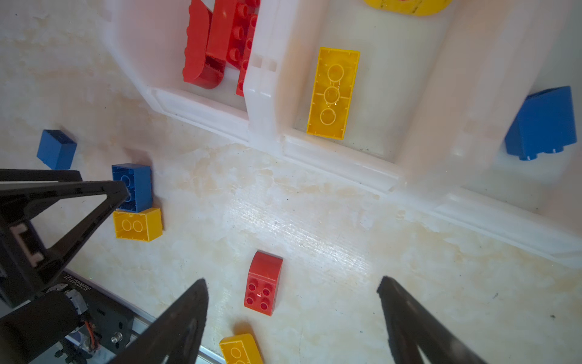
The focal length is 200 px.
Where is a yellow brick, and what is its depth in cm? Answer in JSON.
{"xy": [138, 226], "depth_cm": 23.5}
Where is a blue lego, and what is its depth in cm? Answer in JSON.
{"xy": [132, 173], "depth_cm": 22.6}
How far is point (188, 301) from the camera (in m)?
0.079
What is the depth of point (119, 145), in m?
0.250
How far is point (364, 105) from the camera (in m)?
0.183
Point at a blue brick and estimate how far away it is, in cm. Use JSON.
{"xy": [57, 147], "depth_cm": 25.0}
